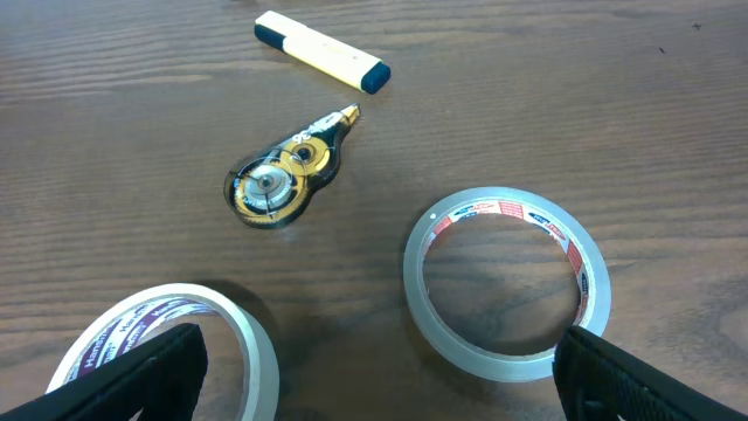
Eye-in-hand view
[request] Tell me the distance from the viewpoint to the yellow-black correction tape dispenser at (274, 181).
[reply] 215 mm.
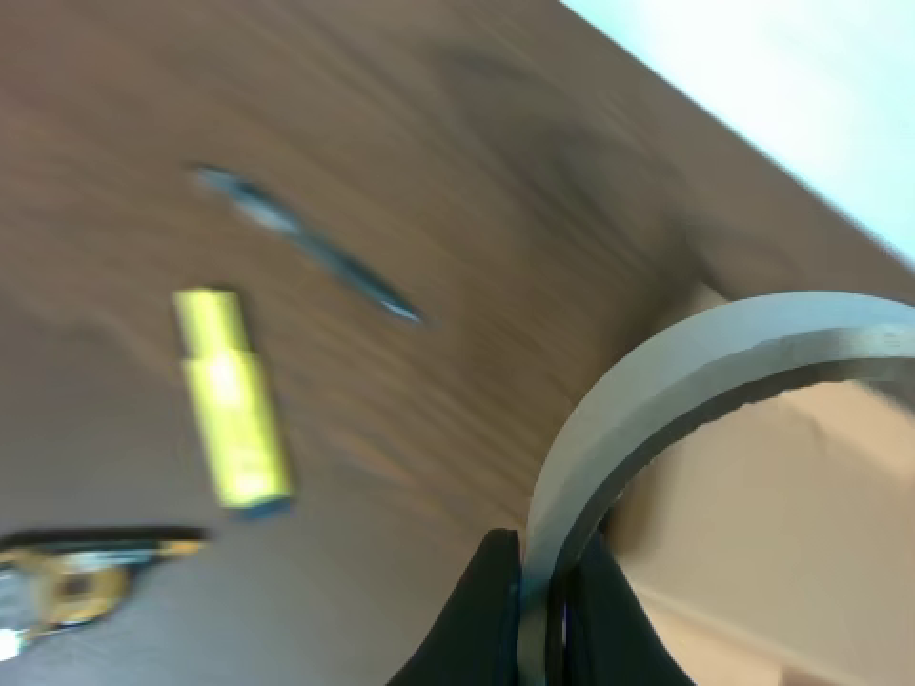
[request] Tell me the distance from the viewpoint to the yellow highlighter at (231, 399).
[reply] 312 mm.
